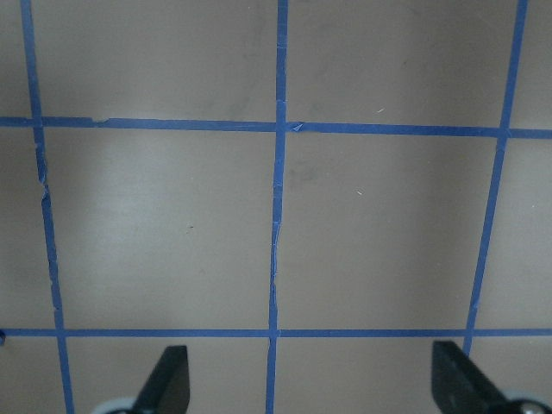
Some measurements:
The photo places the surface at column 341, row 116 at a depth of 40.9 centimeters.
The Euclidean distance from the surface at column 230, row 60 to the surface at column 269, row 224 measures 17.1 centimeters.
In this photo, of the surface at column 249, row 283 and the surface at column 151, row 74, the one closer to the camera is the surface at column 151, row 74.
Between the surface at column 249, row 283 and the surface at column 151, row 74, the distance is 24.1 centimeters.
